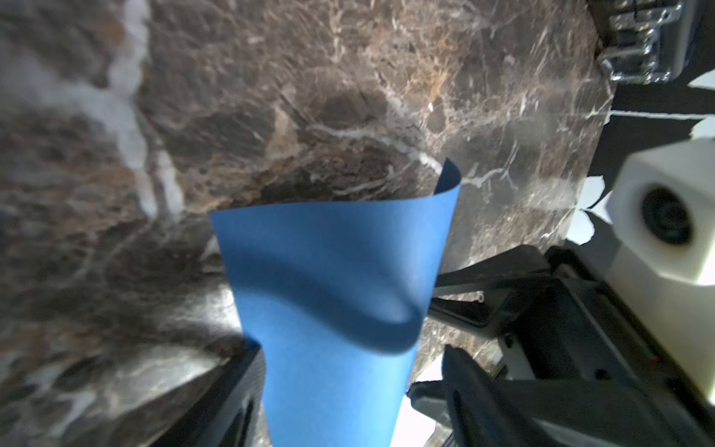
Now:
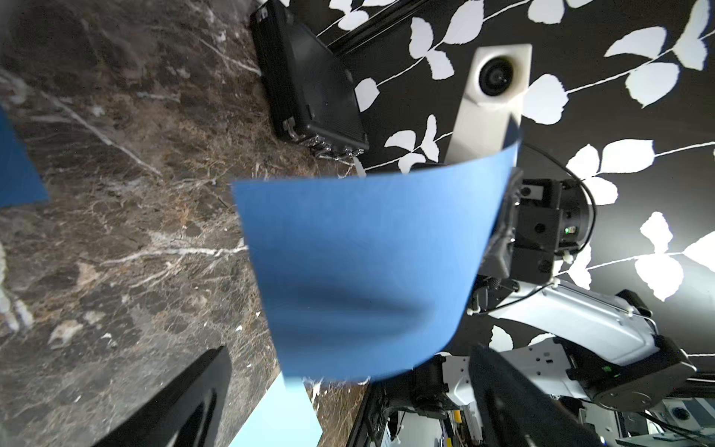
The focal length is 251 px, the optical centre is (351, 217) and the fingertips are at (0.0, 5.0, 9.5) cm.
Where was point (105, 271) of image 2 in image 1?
[310, 145]
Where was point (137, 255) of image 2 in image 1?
[360, 134]
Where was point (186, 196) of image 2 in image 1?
[454, 41]
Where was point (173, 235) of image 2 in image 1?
[414, 116]
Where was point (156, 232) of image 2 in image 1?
[396, 97]
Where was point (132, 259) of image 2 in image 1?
[352, 138]
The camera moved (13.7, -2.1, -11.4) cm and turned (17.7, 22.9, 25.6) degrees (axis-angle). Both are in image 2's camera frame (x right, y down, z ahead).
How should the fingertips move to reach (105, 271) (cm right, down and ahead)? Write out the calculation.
In image 1: (310, 145)
Lens distortion: small
With the camera's turn undone = (310, 145) rotated by (-17.7, -22.9, -25.6) degrees = (184, 270)
Shift in x = 184 - 105 = 79 px
Pixels from centre = 184 - 351 = -167 px
Depth = (focal length * move right - pixels from centre * move ahead) / shift = (251 * 13.7 - (-167) * (-11.4)) / 79 = (3438.7 - 1903.8) / 79 = 1534.9 / 79 = 19.4 cm
Right of the camera ~ -19.1 cm
Down from the camera ~ 4.0 cm
Offset = (right, down, depth) - fingertips = (-19.1, 4.0, 19.4) - (0.0, 5.0, 9.5) = (-19.1, -1.0, 9.9) cm
Between the fingers? no
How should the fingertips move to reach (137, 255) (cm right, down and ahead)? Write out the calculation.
In image 1: (360, 134)
Lens distortion: small
With the camera's turn undone = (360, 134) rotated by (-17.7, -22.9, -25.6) degrees = (238, 237)
Shift in x = 238 - 137 = 101 px
Pixels from centre = 238 - 351 = -113 px
Depth = (focal length * move right - pixels from centre * move ahead) / shift = (251 * 13.7 - (-113) * (-11.4)) / 101 = (3438.7 - 1288.2) / 101 = 2150.5 / 101 = 21.3 cm
Right of the camera = (x - centre x) * depth / focal length = (137 - 351) * 21.3 / 251 = -18.2 cm
Down from the camera = (y - centre y) * depth / focal length = (255 - 217) * 21.3 / 251 = 3.2 cm
Offset = (right, down, depth) - fingertips = (-18.2, 3.2, 21.3) - (0.0, 5.0, 9.5) = (-18.2, -1.8, 11.8) cm
Between the fingers? no
